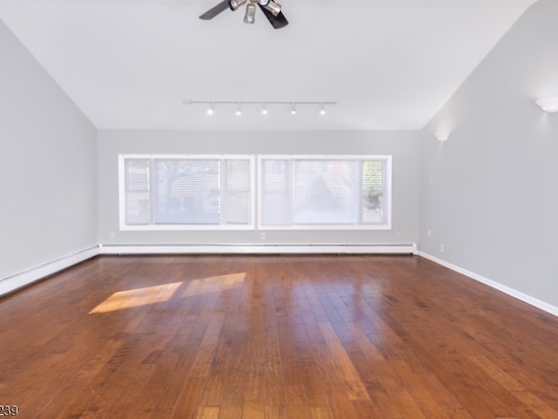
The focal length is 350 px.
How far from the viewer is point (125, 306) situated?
3.61 meters

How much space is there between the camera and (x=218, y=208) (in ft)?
21.7

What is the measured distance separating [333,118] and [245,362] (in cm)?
466

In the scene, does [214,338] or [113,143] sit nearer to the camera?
[214,338]

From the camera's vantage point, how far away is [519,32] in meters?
3.88

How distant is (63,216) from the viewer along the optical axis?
5.19 meters

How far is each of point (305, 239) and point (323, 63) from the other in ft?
10.3

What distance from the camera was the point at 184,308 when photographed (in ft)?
11.7

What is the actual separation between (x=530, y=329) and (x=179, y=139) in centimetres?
574

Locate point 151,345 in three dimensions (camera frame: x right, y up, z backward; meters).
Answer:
(-1.00, -1.07, -2.71)

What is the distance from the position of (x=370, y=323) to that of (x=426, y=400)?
3.86 ft

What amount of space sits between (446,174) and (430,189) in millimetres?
565

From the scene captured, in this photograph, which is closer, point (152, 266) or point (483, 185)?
point (483, 185)

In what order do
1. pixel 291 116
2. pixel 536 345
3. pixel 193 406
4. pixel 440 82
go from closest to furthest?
pixel 193 406 → pixel 536 345 → pixel 440 82 → pixel 291 116

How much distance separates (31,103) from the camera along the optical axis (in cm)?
441

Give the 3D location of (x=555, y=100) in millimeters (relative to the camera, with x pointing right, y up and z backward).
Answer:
(2648, 1039, -3310)

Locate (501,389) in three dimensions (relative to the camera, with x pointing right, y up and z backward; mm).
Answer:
(1365, -1100, -2121)

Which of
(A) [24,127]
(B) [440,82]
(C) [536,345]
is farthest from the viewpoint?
(B) [440,82]

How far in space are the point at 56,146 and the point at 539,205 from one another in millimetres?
6146

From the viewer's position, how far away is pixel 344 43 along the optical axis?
4.32m

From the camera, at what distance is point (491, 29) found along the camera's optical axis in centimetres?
407

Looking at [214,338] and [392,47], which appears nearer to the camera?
[214,338]

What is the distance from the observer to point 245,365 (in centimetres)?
240
